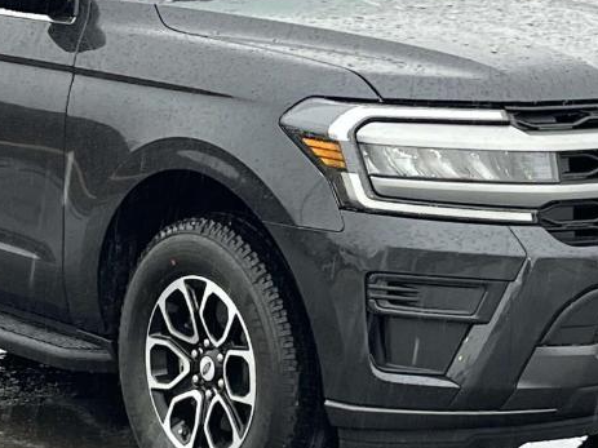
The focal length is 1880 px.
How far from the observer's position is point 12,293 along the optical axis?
5.73 meters

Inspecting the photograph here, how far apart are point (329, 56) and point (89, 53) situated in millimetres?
916

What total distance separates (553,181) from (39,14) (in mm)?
1863

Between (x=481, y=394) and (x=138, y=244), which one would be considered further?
(x=138, y=244)

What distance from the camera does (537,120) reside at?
14.9ft

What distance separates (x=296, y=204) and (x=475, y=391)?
637 millimetres

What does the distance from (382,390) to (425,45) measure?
0.88 m

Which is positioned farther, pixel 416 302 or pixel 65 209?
pixel 65 209

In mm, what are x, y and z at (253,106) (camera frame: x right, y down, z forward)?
(-116, -302, 4826)

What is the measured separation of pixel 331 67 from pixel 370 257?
0.51 m

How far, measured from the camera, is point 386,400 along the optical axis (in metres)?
4.62

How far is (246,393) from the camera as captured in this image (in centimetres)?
502

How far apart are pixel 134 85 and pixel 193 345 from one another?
0.74m

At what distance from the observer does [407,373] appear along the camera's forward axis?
4.59 meters

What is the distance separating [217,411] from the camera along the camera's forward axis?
5128mm

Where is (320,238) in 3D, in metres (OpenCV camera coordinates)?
(0.05, 0.03, 4.62)

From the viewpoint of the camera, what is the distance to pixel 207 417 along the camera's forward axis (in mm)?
5119

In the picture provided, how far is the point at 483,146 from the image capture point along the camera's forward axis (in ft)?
14.8

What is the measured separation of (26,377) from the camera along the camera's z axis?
22.5ft

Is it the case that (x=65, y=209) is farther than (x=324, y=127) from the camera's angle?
Yes

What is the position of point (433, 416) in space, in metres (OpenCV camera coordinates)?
(0.33, 0.47, 4.62)
